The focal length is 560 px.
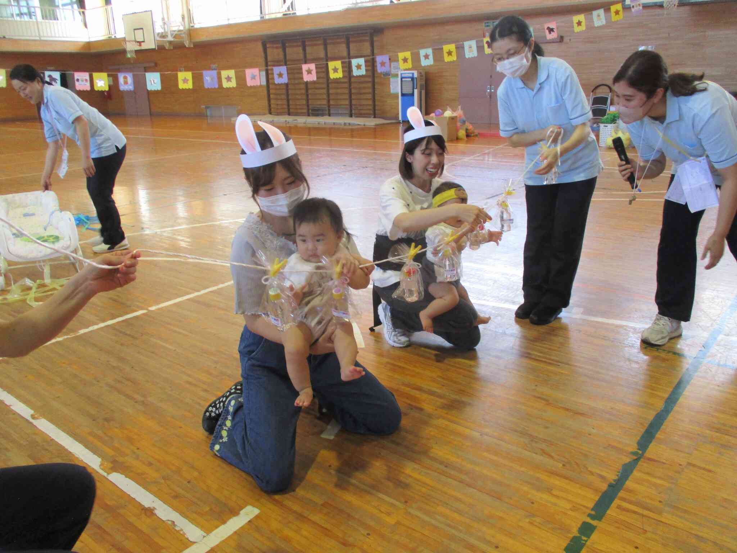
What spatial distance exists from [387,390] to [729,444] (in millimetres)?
1262

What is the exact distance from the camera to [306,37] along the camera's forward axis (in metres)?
16.4

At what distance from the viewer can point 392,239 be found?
101 inches

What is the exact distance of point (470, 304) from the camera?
9.09ft

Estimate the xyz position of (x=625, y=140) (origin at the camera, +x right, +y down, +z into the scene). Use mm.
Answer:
(3863, -2038, 8438)

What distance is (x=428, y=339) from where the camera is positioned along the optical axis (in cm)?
301

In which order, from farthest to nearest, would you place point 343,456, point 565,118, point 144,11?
1. point 144,11
2. point 565,118
3. point 343,456

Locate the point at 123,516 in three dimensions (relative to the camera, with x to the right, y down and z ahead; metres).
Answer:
(-0.78, 0.77, 1.79)

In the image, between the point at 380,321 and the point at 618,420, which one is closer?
the point at 618,420

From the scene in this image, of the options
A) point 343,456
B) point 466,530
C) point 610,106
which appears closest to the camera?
point 466,530

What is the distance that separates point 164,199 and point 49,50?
17.5 meters

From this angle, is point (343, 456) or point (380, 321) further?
point (380, 321)

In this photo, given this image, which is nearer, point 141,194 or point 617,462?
point 617,462

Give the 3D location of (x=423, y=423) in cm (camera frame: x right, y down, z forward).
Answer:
(22, 59, 225)

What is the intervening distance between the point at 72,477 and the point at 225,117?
65.5ft

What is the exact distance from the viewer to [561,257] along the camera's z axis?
3.00 meters

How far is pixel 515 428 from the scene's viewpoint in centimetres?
219

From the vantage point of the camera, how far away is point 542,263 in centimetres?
312

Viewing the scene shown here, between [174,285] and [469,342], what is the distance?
222cm

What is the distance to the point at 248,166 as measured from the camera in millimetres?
1978

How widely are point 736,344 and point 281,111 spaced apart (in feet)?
55.7

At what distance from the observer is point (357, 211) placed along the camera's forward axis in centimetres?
588

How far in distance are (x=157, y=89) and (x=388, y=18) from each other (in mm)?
10630
